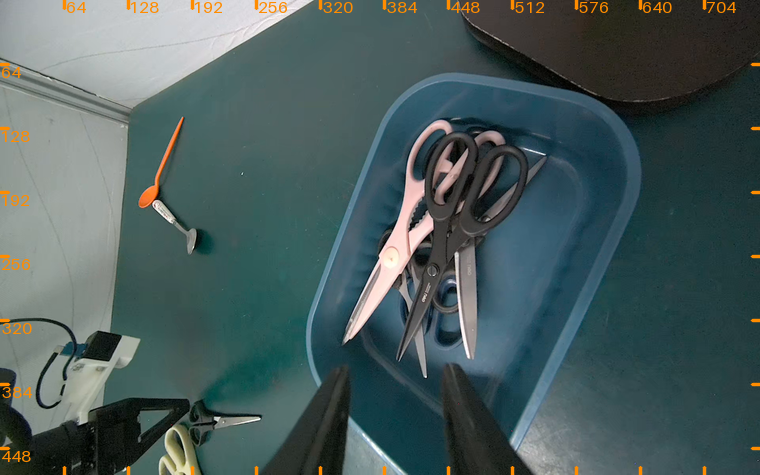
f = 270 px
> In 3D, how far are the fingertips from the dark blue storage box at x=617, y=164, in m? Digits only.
0.163
